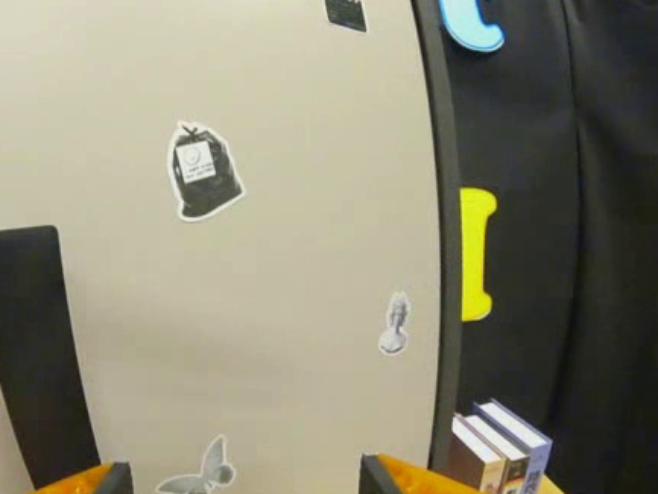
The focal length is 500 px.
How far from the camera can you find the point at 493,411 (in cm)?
61.0

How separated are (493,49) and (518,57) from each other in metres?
0.070

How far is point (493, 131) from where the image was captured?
932 millimetres

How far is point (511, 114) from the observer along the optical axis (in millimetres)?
940

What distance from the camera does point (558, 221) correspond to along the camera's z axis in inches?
38.88

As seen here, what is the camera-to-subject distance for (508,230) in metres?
0.965

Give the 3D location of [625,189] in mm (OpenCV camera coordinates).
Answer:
(611, -134, 882)

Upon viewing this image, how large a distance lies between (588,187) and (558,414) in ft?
1.974

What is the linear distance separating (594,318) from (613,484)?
43.4cm

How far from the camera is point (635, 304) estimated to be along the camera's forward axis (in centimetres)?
86.7

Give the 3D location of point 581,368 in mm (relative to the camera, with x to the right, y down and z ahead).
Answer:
(586, 306, 1004)

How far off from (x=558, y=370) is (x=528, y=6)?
3.050ft

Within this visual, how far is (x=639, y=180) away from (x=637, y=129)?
11.1 centimetres

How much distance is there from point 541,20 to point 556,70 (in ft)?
0.443

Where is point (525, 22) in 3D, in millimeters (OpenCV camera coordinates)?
(446, -549, 919)

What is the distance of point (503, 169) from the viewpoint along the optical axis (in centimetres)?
94.5

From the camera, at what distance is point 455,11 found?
0.873 meters

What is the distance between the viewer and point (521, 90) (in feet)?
3.066
